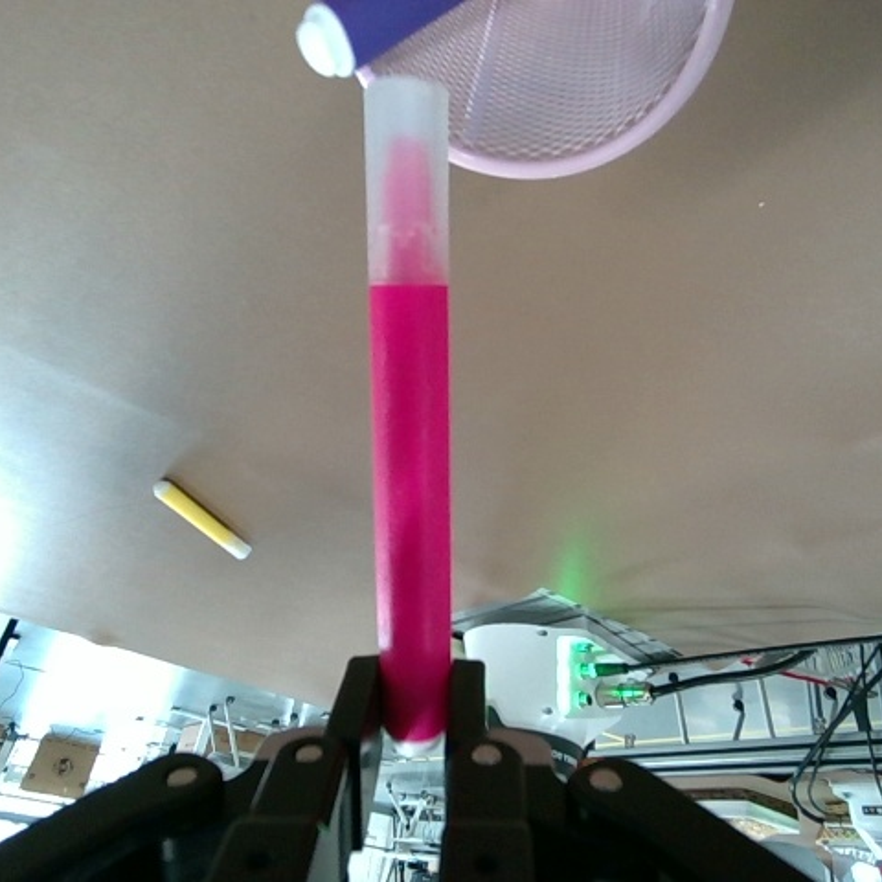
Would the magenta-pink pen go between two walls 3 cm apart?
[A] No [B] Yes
B
